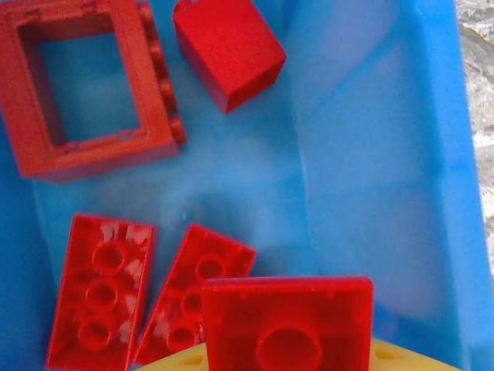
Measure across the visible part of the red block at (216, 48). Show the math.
True span ≈ 3.7 cm
Edges: (192, 65), (262, 18)
Span in pixels = √((262 - 192)² + (65 - 18)²) = 84 px
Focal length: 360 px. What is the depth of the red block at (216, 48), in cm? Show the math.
Distance = focal length · true span / span in pixels = 360 · 3.7 / 84 = 15.9 cm
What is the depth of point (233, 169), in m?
0.179
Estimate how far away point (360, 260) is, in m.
0.140
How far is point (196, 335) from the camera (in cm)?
15.6
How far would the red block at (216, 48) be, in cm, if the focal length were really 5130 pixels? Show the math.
Distance = focal length · true span / span in pixels = 5130 · 3.7 / 84 = 226.0 cm
